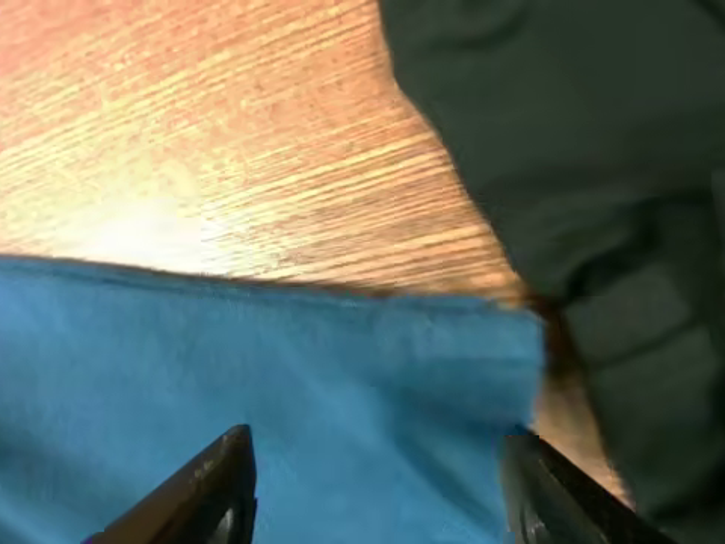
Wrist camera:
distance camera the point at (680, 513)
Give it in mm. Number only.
91

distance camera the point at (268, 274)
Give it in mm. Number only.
145

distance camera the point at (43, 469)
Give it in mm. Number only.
170

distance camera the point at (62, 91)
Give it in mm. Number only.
174

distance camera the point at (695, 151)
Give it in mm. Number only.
86

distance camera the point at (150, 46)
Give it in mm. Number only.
162

